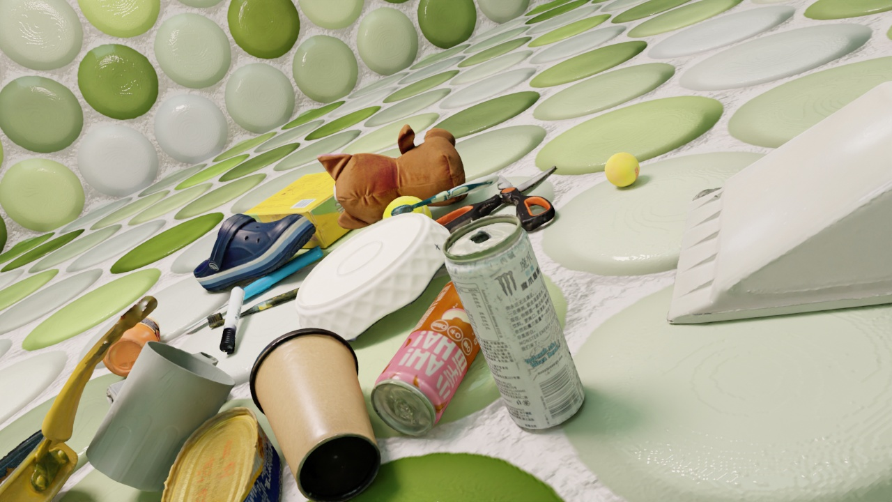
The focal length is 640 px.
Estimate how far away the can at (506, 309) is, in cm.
44.2
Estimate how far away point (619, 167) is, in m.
0.741
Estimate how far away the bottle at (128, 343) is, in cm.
85.4
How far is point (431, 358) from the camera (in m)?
0.509
